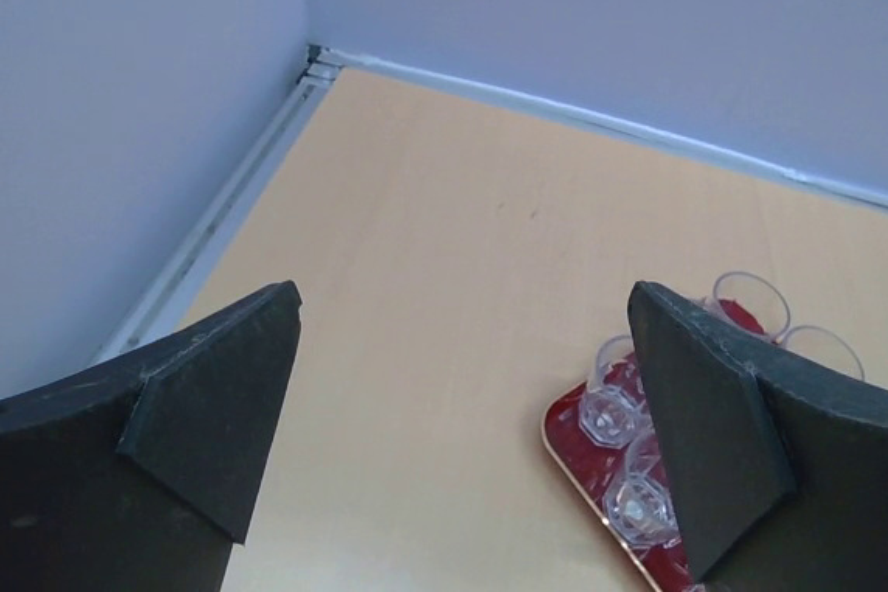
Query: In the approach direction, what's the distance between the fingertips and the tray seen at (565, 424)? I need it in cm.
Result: 8.8 centimeters
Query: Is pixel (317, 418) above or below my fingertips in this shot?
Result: below
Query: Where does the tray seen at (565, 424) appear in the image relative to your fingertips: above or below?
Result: below
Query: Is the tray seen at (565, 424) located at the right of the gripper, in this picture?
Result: yes
